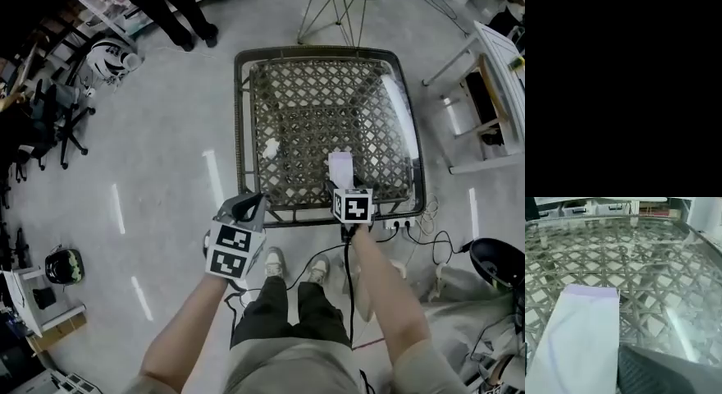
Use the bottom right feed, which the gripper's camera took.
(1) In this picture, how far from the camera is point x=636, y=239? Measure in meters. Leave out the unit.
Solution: 0.336
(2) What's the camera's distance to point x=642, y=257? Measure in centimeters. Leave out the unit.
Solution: 28.0
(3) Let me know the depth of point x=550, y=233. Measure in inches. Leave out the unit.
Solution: 12.9
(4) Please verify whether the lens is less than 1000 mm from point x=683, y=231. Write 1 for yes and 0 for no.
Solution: 1
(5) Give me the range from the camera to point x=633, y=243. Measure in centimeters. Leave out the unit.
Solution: 31.7
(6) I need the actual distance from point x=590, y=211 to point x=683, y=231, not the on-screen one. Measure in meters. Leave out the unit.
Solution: 1.367
